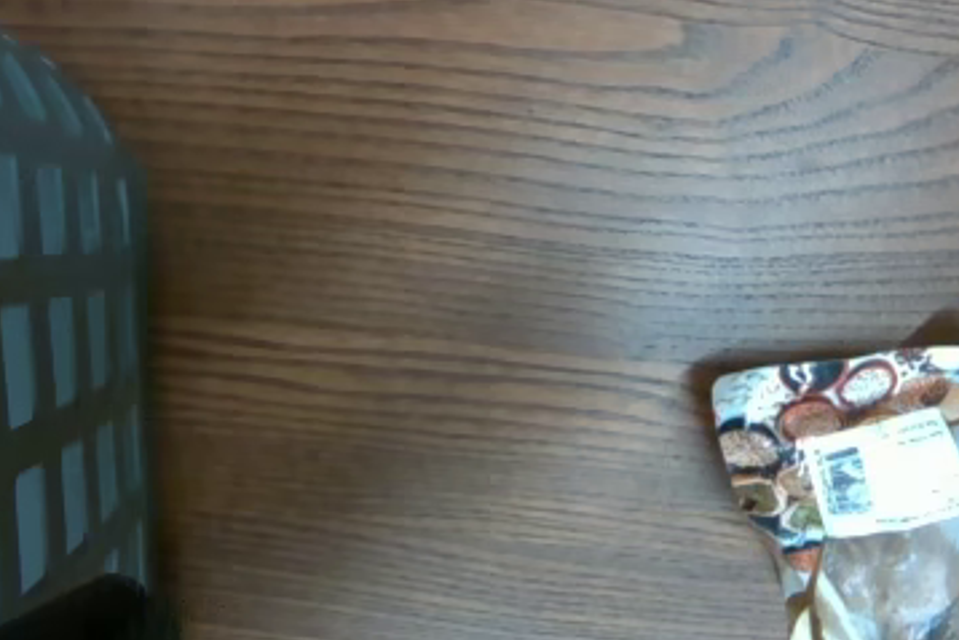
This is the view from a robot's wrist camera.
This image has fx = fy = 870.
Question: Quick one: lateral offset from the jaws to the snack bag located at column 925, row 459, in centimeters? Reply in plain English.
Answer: The side-to-side move that centers the gripper on the snack bag located at column 925, row 459 is 11.5 cm right.

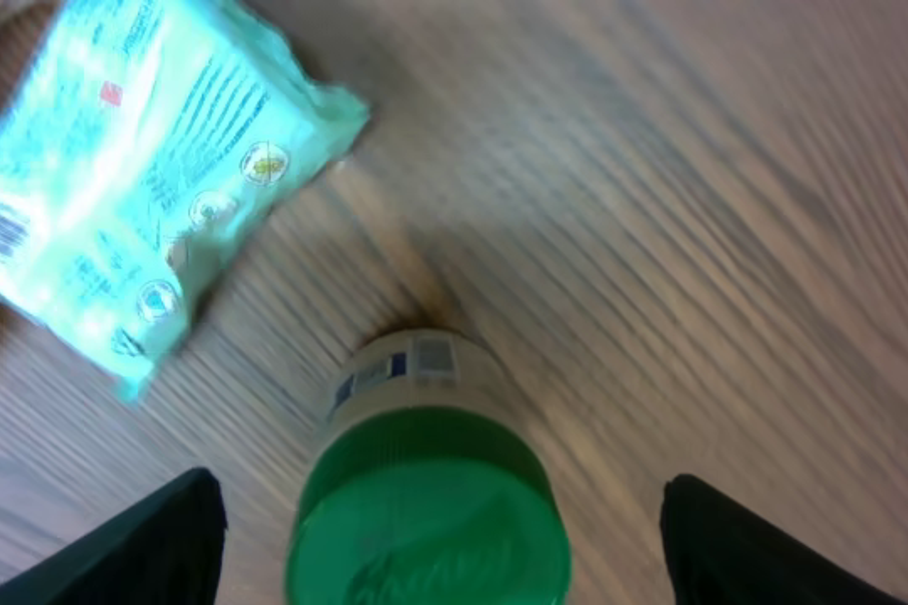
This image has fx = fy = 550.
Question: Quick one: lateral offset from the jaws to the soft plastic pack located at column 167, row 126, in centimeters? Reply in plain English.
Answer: The side-to-side move that centers the gripper on the soft plastic pack located at column 167, row 126 is 7.5 cm left.

